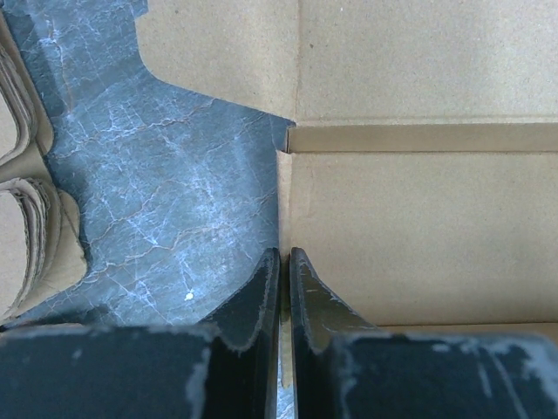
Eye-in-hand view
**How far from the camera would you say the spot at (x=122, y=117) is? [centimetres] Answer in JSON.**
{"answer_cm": 18.0}

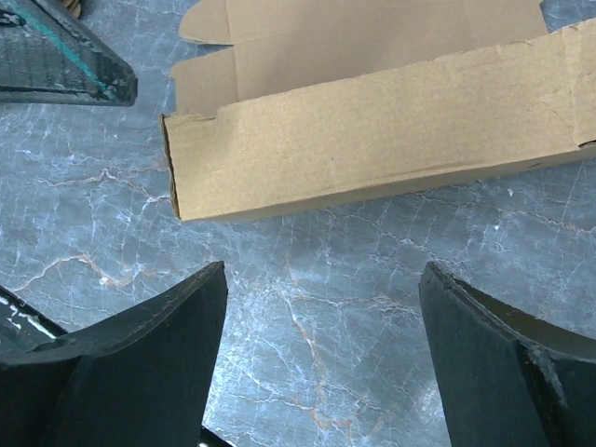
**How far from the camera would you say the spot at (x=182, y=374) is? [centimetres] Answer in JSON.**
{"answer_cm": 10.6}

